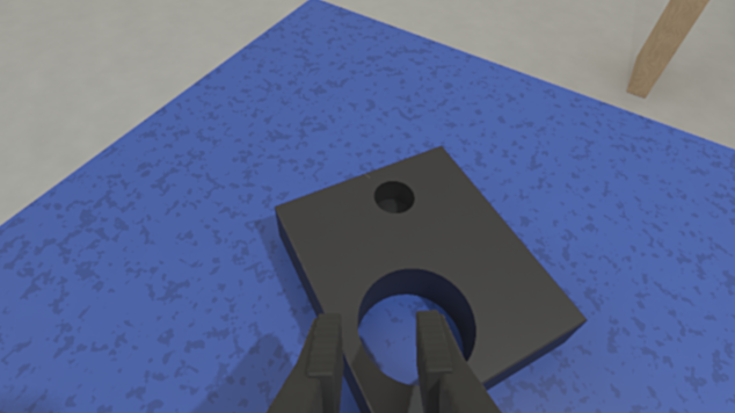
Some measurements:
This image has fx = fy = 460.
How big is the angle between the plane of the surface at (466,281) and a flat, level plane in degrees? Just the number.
0
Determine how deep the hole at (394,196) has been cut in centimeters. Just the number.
1.3
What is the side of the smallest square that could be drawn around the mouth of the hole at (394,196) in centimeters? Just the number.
1.7
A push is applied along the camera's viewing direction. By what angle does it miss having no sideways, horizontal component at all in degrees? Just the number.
36
